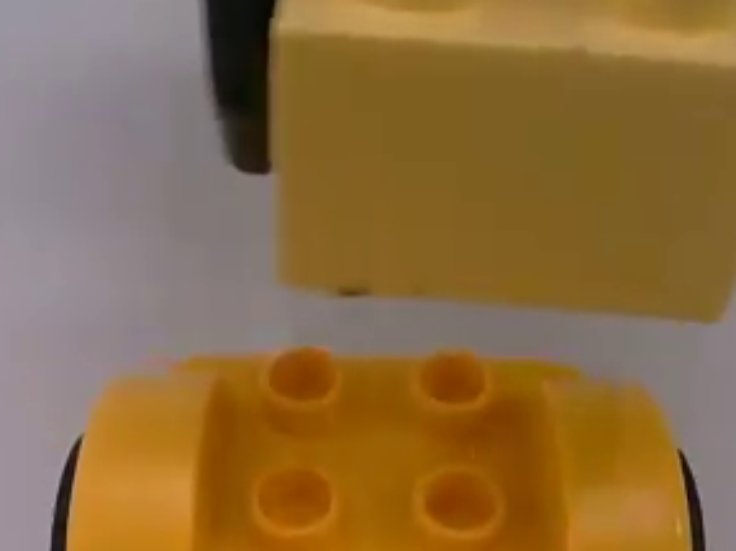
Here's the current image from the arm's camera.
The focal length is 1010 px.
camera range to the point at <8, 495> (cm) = 12.5
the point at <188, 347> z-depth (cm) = 14.6
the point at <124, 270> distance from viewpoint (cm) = 15.9
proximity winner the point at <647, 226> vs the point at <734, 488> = point at <647, 226>
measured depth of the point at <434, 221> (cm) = 6.7
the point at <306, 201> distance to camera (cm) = 6.6
